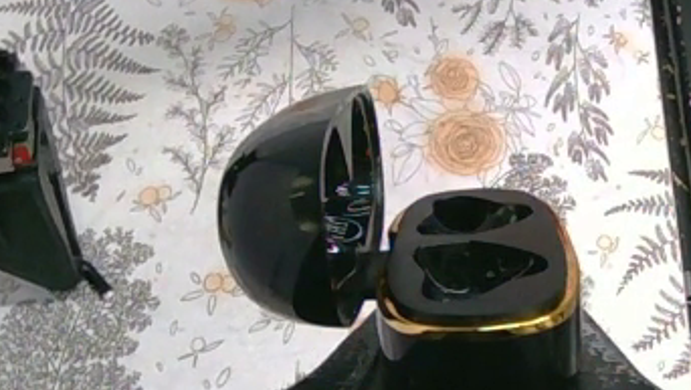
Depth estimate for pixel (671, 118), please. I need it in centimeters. The depth is 45.5 centimeters.
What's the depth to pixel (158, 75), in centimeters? 50.0 centimeters from the camera.
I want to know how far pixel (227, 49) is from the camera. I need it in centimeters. 50.5 centimeters.
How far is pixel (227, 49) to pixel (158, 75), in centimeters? I get 4.0 centimeters.
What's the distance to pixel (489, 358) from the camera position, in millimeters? About 90 millimeters from the camera.
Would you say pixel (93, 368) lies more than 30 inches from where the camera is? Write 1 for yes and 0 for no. 0
